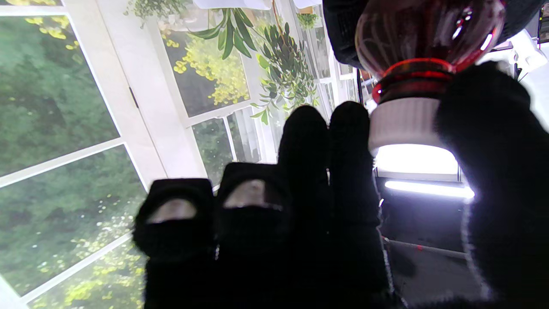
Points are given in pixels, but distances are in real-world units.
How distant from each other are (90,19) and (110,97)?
0.398ft

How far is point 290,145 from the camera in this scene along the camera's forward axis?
0.330 feet

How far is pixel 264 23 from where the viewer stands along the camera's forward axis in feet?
2.25

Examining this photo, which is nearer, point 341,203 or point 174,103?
point 341,203

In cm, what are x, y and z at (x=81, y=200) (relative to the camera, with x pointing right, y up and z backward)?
(-33.0, -7.9, -38.4)

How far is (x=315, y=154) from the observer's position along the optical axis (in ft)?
0.33

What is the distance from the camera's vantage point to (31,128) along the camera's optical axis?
1.086ft

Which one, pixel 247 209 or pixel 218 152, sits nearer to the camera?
pixel 247 209

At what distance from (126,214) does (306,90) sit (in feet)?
2.29

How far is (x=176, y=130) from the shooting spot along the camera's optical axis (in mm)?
492

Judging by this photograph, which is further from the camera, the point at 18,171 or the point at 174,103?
the point at 174,103

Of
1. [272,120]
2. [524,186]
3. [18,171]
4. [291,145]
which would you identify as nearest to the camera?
[524,186]

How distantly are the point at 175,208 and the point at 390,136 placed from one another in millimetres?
79

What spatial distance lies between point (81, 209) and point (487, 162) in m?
0.51

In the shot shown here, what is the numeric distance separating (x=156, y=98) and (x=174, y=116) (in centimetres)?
4.9

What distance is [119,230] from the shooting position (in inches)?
17.04

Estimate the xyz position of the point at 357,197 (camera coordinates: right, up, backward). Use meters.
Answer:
(0.035, -0.020, -0.106)

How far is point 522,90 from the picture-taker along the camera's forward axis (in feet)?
0.22

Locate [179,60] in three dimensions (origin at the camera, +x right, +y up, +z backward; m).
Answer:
(-0.208, 0.189, -0.481)

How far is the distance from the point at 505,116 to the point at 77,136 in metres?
0.49

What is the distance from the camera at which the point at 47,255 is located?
1.179 feet

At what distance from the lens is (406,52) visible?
0.317 ft

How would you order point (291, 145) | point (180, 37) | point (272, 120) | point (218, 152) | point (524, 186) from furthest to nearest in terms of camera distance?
1. point (272, 120)
2. point (218, 152)
3. point (180, 37)
4. point (291, 145)
5. point (524, 186)
